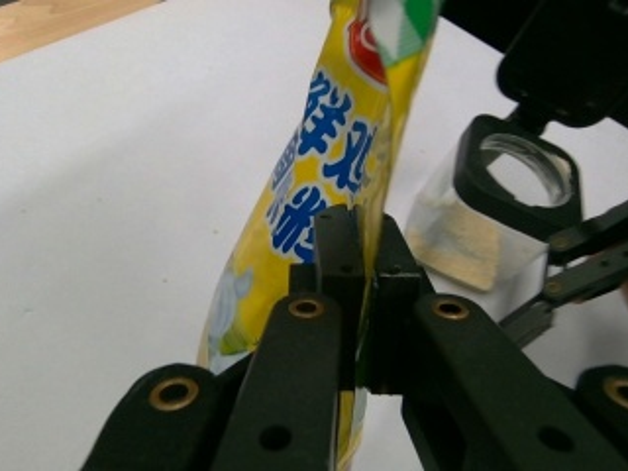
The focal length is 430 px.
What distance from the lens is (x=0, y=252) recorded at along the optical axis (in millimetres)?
221

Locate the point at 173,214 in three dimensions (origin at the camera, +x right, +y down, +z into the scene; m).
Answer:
(-0.087, -0.013, 0.263)

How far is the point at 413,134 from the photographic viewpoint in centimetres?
36.9

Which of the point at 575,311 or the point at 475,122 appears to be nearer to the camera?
the point at 475,122

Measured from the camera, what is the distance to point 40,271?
22.1 centimetres

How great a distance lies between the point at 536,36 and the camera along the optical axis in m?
0.24

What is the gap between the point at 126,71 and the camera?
1.043ft

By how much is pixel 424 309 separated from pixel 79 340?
0.20m

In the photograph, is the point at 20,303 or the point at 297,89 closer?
the point at 20,303

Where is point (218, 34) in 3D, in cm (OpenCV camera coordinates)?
(-8.4, -17.7, 37.3)

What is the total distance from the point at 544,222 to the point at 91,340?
9.52 inches

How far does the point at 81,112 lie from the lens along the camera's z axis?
11.24 inches

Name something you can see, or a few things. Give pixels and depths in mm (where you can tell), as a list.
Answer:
- jar [499,197]: 226 mm
- pouch [324,148]

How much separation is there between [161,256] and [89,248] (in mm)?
39

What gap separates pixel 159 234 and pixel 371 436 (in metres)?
0.16

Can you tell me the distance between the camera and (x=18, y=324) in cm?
20.5

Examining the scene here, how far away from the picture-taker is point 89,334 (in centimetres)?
21.1
